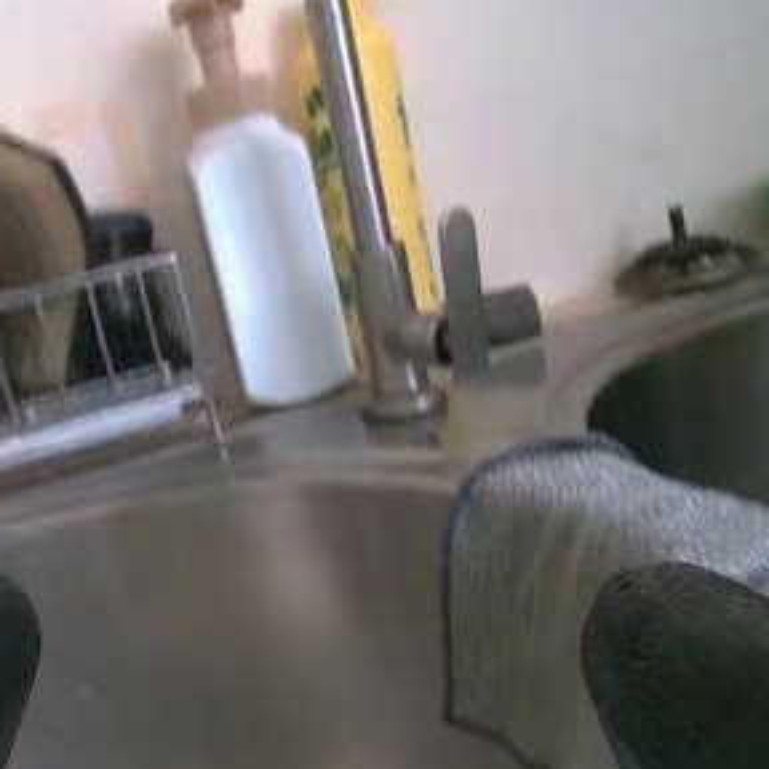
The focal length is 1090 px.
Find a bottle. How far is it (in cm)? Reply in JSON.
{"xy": [249, 166], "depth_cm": 48.1}
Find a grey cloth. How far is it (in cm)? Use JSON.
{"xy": [551, 519], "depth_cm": 33.1}
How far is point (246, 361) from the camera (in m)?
0.500
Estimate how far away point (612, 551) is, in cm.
30.0
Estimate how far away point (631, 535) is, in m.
0.297
